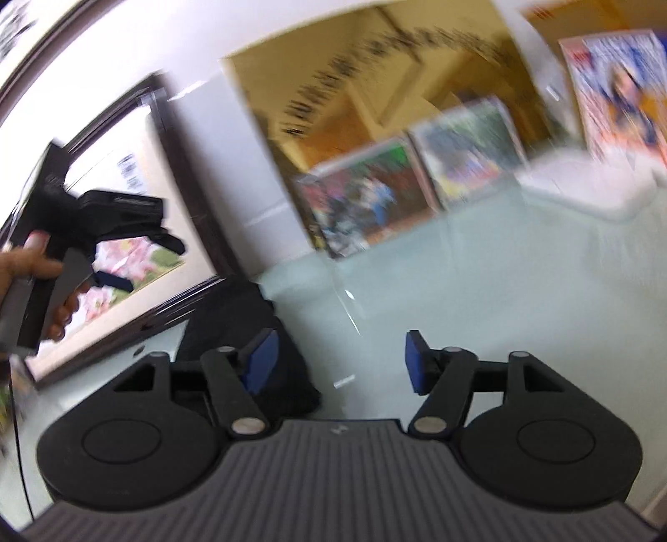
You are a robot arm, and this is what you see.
(1) depth of the spot at <547, 306>
Report lengths in inches.
Solution: 8.9
(2) depth of the spot at <333, 99>
Report lengths in inches.
Solution: 19.8
(3) How much distance separates the camera from the spot at <171, 166>? Report lengths in inches.
Solution: 19.5
(4) what is distance of the spot at <219, 157> to the camera
Report lengths in inches.
Solution: 21.6
(5) How much distance separates the camera from the spot at <93, 182>? Report lengths in inches.
Solution: 19.4
(6) Estimate the distance that separates the spot at <547, 306> and the spot at <428, 238>. Report lengths in inches.
Solution: 8.9
(7) Let me know the depth of the spot at <428, 238>. Report lengths in inches.
Solution: 17.0
